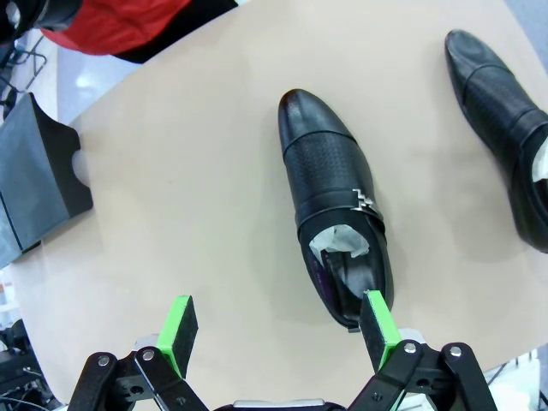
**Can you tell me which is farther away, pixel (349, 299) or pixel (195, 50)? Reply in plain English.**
Pixel (195, 50) is deeper.

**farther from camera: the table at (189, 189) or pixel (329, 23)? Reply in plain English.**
The table at (189, 189).

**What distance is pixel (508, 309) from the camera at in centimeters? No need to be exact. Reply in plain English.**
Pixel (508, 309) sits about 29 centimeters away.

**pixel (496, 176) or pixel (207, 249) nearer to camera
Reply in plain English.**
Pixel (496, 176), I think.

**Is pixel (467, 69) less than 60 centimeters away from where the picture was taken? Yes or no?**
Yes

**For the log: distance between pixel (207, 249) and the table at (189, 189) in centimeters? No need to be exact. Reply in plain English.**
About 9 centimeters.

